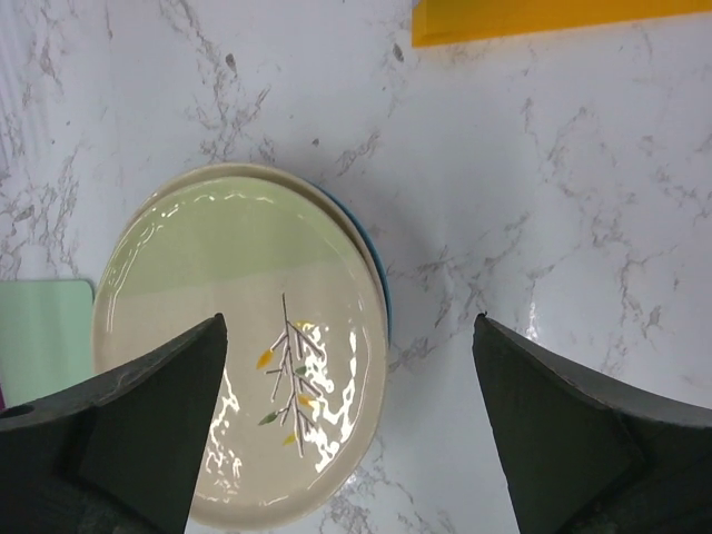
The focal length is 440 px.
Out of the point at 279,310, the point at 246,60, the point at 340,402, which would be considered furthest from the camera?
the point at 246,60

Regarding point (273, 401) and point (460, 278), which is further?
point (460, 278)

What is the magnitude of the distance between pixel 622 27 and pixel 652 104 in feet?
0.159

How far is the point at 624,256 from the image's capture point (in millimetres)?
252

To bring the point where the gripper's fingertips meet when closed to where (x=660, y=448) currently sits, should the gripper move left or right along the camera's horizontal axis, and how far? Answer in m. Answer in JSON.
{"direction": "right", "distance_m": 0.044}

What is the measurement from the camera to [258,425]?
25.9 cm

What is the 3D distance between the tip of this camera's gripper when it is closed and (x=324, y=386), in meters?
0.108

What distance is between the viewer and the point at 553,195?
0.860 feet

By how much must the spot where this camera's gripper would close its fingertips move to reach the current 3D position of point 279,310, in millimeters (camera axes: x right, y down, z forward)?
(-43, 5, 114)

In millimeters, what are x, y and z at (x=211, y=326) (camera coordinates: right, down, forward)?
(-45, 18, 137)

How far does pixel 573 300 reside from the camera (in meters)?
0.260

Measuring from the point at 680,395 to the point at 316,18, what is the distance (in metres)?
0.333

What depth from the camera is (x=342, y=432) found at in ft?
0.785

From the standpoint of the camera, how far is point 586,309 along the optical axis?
0.845 feet

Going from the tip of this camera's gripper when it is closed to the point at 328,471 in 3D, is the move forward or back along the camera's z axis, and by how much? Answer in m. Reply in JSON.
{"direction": "forward", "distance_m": 0.090}

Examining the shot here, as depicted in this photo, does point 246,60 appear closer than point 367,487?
No

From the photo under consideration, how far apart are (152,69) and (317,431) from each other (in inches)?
12.03

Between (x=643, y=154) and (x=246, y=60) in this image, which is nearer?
(x=643, y=154)

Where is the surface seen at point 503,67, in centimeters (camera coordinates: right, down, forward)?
(9.3, -12.5, 26.9)

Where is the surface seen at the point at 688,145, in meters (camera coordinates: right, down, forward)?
(0.188, -0.069, 0.242)

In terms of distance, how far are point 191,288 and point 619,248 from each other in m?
0.267

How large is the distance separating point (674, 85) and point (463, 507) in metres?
0.284

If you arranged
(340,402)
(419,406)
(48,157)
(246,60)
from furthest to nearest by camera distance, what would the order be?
1. (48,157)
2. (246,60)
3. (419,406)
4. (340,402)

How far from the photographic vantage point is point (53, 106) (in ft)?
1.238

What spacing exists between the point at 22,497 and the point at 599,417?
0.089 meters

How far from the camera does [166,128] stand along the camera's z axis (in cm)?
34.3

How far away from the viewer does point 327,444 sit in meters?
0.242
